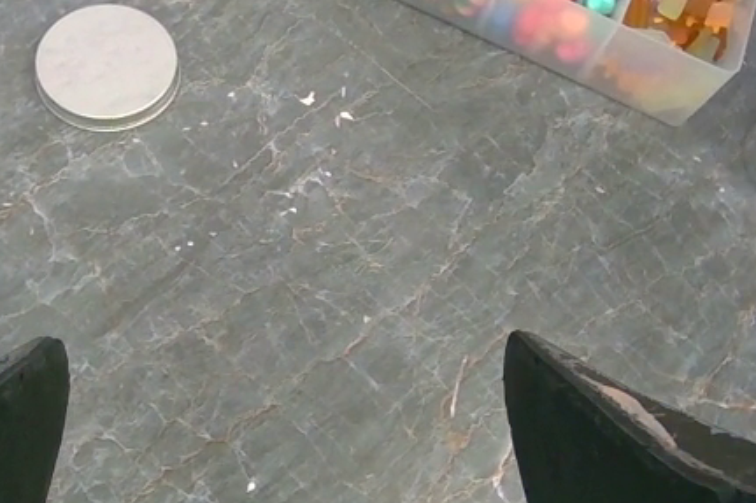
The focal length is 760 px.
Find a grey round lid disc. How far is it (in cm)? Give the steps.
Position in the image: (107, 49)
Edges: (35, 68), (178, 68)
Apparent span = 178 − 35 = 143 px
Physical span ≈ 8.1 cm
Depth = focal length × physical span / apparent span = 760 × 8.1 / 143 = 43.0 cm
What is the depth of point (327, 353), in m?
0.399
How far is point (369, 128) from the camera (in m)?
0.456
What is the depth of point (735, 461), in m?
0.086
